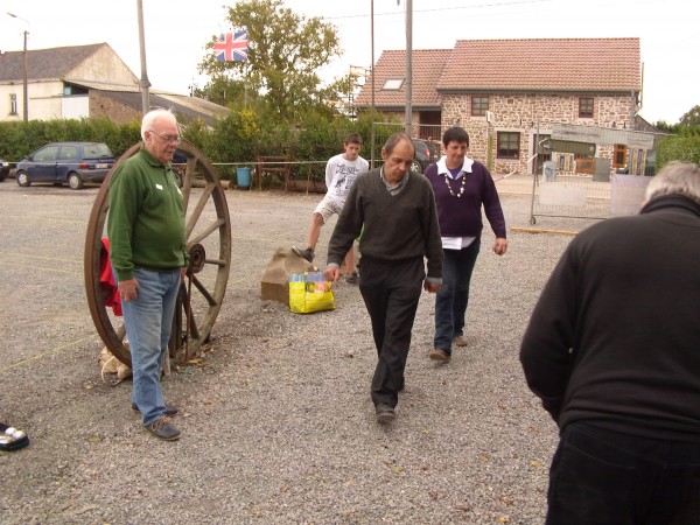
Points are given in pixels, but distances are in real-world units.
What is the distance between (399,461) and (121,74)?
178ft

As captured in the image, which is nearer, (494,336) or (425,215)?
(425,215)

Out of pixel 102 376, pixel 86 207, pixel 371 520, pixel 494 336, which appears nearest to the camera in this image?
pixel 371 520

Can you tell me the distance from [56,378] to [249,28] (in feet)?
121

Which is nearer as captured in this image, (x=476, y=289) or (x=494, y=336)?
(x=494, y=336)

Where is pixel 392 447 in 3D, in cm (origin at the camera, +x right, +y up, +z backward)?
(25, -107, -397)

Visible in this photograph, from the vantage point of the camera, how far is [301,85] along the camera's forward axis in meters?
38.0

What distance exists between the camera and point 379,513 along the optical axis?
10.7ft

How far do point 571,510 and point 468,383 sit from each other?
119 inches

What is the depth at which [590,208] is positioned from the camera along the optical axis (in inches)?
542

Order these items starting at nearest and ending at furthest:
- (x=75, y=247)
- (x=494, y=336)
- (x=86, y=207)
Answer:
(x=494, y=336) → (x=75, y=247) → (x=86, y=207)

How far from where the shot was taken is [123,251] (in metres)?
3.86

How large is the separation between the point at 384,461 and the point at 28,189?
21.6 metres

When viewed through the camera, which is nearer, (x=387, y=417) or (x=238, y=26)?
(x=387, y=417)

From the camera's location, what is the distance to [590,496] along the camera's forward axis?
6.32ft

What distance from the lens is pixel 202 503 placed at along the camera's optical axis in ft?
11.0

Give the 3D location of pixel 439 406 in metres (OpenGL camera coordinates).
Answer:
(0.60, -0.96, -4.57)

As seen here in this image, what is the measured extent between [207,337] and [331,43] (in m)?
35.6

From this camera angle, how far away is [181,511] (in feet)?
10.8

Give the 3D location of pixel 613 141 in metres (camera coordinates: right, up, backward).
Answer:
(4.95, 2.27, -12.85)

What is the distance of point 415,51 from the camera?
4009 cm

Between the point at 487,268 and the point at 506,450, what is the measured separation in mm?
5348

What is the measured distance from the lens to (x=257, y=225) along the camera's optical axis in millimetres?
13328
